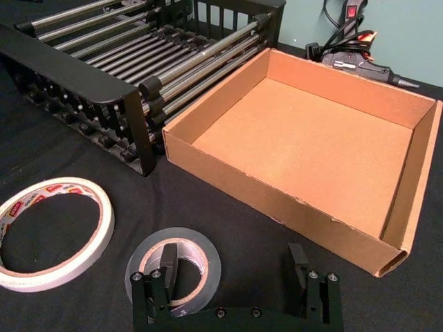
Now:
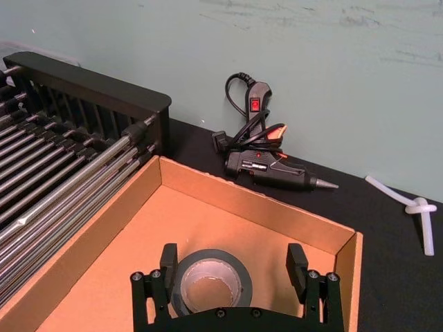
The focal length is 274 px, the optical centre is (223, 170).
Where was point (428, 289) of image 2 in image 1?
out of view
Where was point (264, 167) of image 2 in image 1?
[353, 66]
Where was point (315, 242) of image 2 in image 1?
[395, 118]
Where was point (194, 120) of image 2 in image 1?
[287, 38]
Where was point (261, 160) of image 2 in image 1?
[352, 60]
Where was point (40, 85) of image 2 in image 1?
[175, 1]
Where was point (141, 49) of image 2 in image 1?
out of view
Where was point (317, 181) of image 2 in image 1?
[399, 81]
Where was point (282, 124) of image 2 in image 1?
[372, 31]
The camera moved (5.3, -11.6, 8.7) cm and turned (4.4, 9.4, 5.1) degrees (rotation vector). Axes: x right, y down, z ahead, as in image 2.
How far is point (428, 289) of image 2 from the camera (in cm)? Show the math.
Same point in image 1: out of view, so can't triangulate
Estimated depth ~ 23.1 cm
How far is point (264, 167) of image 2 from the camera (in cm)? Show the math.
Same point in image 1: (353, 66)
Lens distortion: small
Corrected for the turn = (353, 66) rotated by (-4.4, -9.4, -5.1) degrees = (291, 86)
Parallax in y = 86 - 167 = -81 px
Pixels from centre = 86 - 170 = -84 px
Depth = (focal length * move down - pixels from centre * move ahead) / parallax = (274 * (-11.6) - (-84) * 8.7) / (-81) = (-3178.4 - (-730.8)) / (-81) = -2447.6 / (-81) = 30.2 cm
